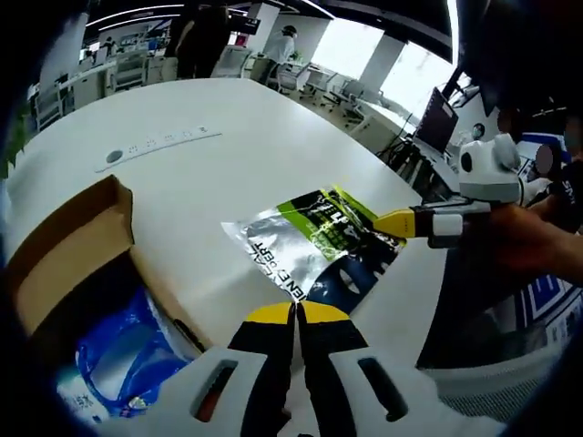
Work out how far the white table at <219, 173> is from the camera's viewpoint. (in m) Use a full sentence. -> The depth at the white table at <219, 173> is 0.299 meters.
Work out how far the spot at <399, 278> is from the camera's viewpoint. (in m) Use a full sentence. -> The depth at the spot at <399, 278> is 0.285 meters.
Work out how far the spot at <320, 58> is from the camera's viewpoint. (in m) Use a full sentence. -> The depth at the spot at <320, 58> is 4.048 meters.
